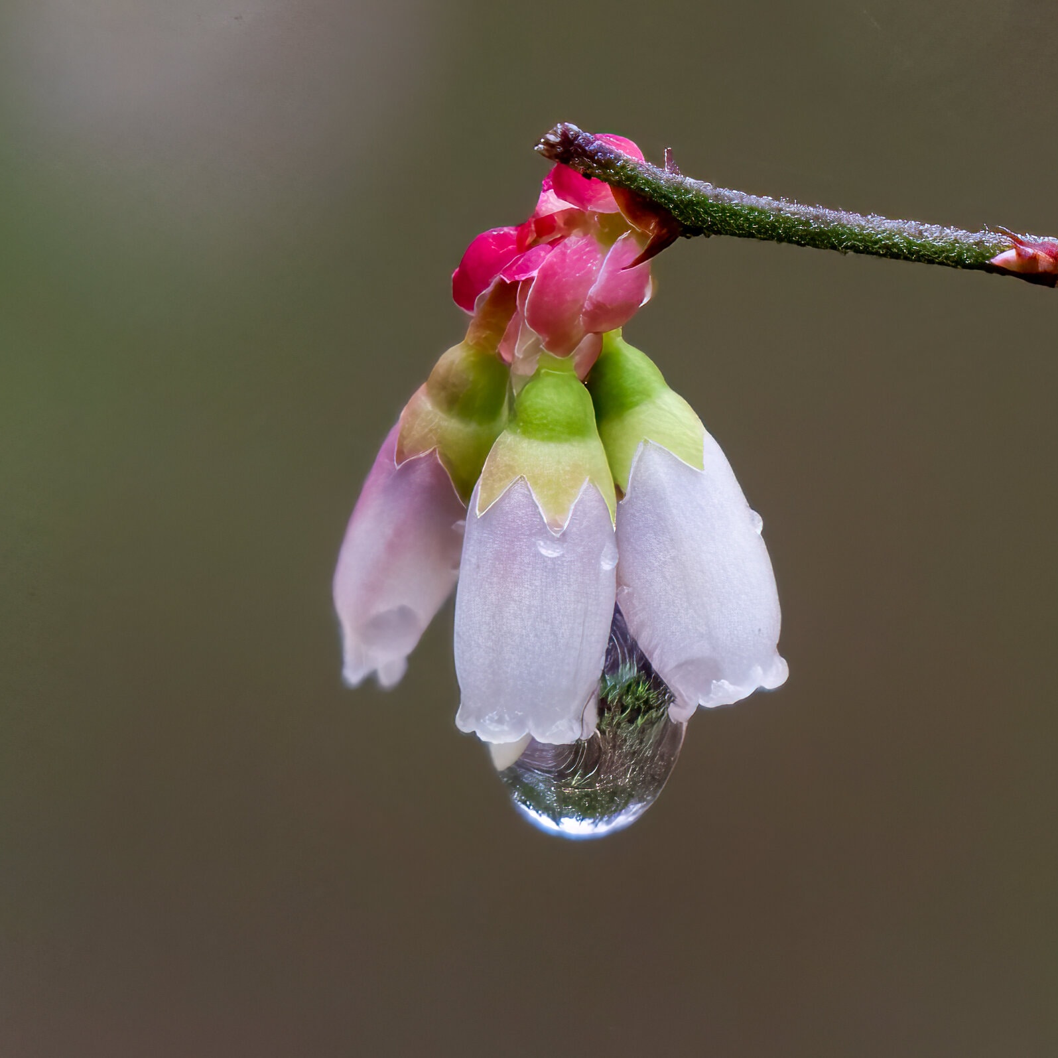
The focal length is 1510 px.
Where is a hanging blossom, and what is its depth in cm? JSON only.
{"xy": [561, 522], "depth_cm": 3.7}
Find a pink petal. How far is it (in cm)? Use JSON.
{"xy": [396, 560], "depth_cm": 4.2}
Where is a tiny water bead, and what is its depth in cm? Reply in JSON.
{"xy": [604, 755], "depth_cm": 4.2}
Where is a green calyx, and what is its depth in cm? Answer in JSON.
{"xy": [548, 446], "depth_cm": 3.8}
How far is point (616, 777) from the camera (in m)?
0.04
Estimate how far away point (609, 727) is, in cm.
4.1
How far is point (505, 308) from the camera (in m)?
0.04
